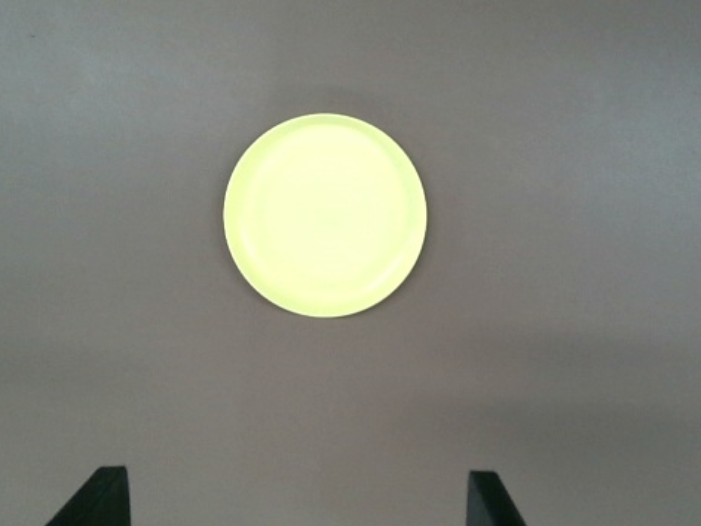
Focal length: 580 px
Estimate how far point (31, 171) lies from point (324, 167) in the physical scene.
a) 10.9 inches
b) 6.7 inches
a
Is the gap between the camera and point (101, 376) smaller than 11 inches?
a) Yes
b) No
b
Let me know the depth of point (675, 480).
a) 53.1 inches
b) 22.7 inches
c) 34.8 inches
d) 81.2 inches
b
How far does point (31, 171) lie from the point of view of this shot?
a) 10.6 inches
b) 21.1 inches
b
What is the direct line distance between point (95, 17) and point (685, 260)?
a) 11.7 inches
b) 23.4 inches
b
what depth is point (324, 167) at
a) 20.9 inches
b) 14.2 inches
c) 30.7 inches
a
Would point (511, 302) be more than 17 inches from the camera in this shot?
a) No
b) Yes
b
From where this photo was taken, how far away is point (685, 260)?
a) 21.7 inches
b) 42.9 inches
a
